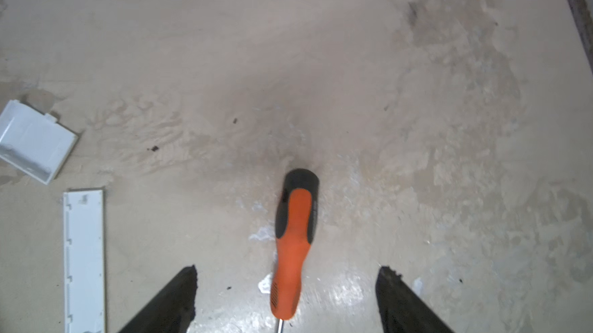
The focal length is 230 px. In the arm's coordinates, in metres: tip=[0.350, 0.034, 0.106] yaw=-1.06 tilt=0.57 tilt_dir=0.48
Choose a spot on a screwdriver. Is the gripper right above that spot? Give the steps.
Screwdriver: pixel (297, 205)
Spot straight below the gripper: (281, 241)
Offset right in the image ≈ 0.011 m
Offset up in the image ≈ 0.024 m
Image right, in the arm's axes = (cos(yaw), sin(yaw)) = (cos(-1.06), sin(-1.06)) = (0.489, -0.872)
Image up, in the arm's axes = (-sin(yaw), cos(yaw)) = (0.872, 0.489)
Move = offset right × image right + offset up × image up = 0.011 × (0.489, -0.872) + 0.024 × (0.872, 0.489) = (0.026, 0.002) m
Target = tip + move = (0.350, 0.034) + (0.026, 0.002) = (0.376, 0.036) m
Distance to move = √(0.026² + 0.002²) = 0.026 m
Lined up (within 0.02 m)? 0.026 ≥ 0.02, so no
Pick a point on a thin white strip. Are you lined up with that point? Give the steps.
Thin white strip: pixel (81, 202)
Spot straight below the gripper: (281, 241)
Offset right in the image ≈ -0.153 m
Offset up in the image ≈ 0.023 m
Image right, in the arm's axes = (cos(yaw), sin(yaw)) = (cos(-1.06), sin(-1.06)) = (0.489, -0.872)
Image up, in the arm's axes = (-sin(yaw), cos(yaw)) = (0.872, 0.489)
Move = offset right × image right + offset up × image up = -0.153 × (0.489, -0.872) + 0.023 × (0.872, 0.489) = (-0.055, 0.145) m
Target = tip + move = (0.350, 0.034) + (-0.055, 0.145) = (0.295, 0.179) m
Distance to move = √((-0.055)² + 0.145²) = 0.155 m
Lined up (within 0.02 m)? 0.155 ≥ 0.02, so no
